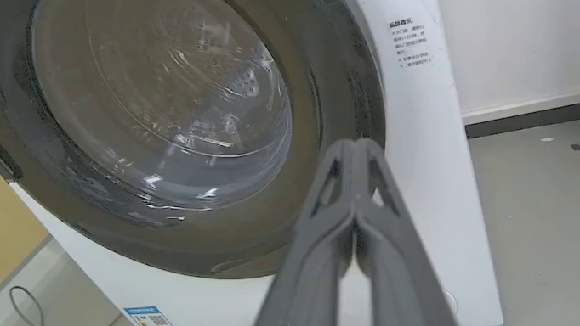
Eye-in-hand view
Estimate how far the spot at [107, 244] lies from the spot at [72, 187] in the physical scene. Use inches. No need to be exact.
The distance is about 4 in.
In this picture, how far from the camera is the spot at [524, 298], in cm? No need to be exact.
Its depth is about 61 cm.
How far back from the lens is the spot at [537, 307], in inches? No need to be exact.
The depth is 23 in.
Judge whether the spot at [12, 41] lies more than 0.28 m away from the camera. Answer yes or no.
yes
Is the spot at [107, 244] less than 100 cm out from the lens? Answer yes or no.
yes
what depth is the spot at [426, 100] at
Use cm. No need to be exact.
39 cm or so.
